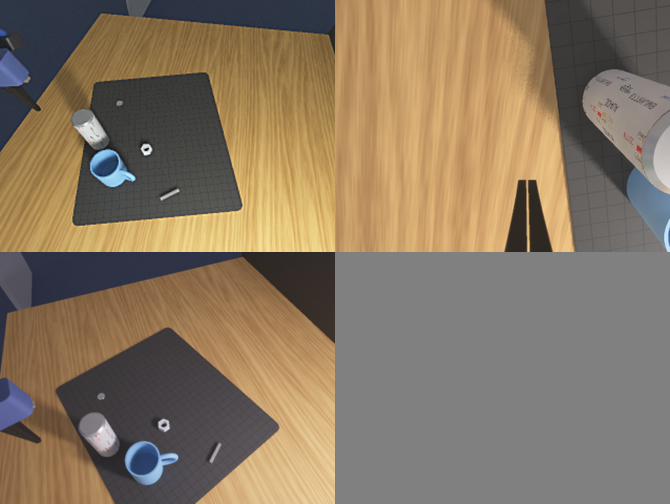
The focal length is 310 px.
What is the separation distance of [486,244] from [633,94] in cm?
22.5

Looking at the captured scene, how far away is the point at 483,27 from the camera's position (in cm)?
26.3

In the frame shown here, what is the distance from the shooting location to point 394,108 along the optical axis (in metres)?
0.28

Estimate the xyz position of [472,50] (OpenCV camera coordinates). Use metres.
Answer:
(-0.026, -0.065, 0.268)

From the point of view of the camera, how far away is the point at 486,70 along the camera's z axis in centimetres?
27.3

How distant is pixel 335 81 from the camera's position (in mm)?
277

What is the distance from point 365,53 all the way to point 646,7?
0.797 ft

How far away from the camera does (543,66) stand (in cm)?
27.2

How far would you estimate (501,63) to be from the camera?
0.27m

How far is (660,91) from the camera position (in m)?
0.17

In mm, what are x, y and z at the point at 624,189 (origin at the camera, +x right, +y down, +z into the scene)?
(125, 64, 306)

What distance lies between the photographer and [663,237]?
0.23 metres

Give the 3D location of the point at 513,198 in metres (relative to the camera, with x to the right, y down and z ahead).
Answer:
(0.011, 0.074, 0.312)

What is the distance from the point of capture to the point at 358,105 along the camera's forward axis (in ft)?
0.93
